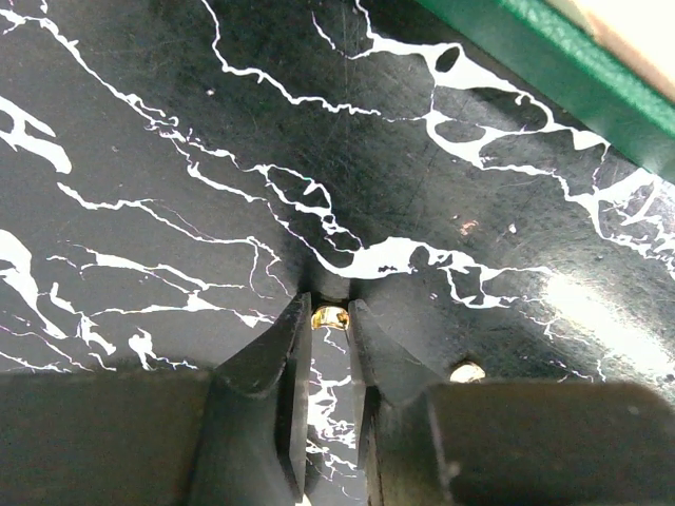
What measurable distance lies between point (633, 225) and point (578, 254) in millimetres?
18

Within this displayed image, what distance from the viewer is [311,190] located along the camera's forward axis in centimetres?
13.0

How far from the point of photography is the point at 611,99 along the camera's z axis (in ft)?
0.223

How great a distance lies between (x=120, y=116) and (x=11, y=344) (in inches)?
4.50

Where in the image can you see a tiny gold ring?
(332,316)

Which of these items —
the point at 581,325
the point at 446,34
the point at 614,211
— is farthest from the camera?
the point at 581,325

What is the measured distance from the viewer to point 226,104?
0.118 m

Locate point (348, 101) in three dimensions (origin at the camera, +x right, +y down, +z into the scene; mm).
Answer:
(3, -44, 116)

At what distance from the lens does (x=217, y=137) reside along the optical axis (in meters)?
0.122

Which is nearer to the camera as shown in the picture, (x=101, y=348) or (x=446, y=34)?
(x=446, y=34)

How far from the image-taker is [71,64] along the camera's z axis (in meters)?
0.113

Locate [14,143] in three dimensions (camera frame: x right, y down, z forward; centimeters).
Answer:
(-10.0, -3.5, 12.5)

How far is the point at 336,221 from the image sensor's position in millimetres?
135

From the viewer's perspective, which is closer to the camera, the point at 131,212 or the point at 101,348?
the point at 131,212

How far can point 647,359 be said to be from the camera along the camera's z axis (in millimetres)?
161

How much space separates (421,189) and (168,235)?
8.5cm

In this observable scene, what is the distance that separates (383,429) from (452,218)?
0.287ft

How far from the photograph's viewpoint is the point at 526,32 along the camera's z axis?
0.205ft
